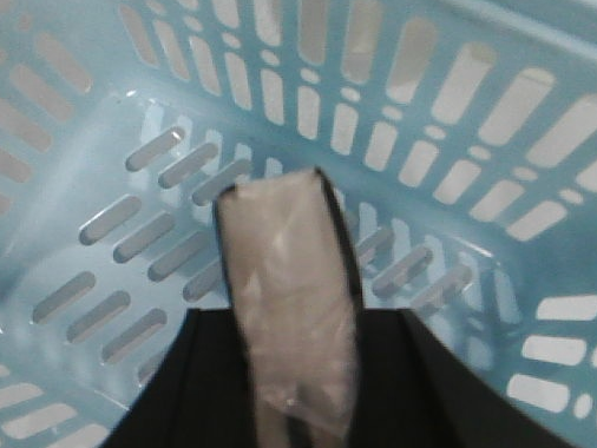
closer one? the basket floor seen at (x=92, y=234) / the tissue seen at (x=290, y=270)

The tissue

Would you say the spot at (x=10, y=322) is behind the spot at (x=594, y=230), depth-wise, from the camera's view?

Yes

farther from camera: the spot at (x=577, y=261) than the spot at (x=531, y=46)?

Yes

